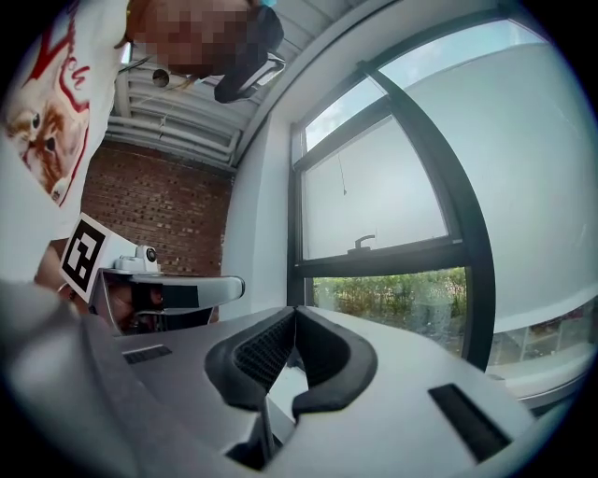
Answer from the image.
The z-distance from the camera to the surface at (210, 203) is 67 inches.
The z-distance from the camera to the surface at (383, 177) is 23 inches.
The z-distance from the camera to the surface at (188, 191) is 60 inches.
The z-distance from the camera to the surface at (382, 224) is 23 inches.
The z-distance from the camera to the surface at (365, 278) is 25 inches.
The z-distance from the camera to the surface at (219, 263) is 65 inches.
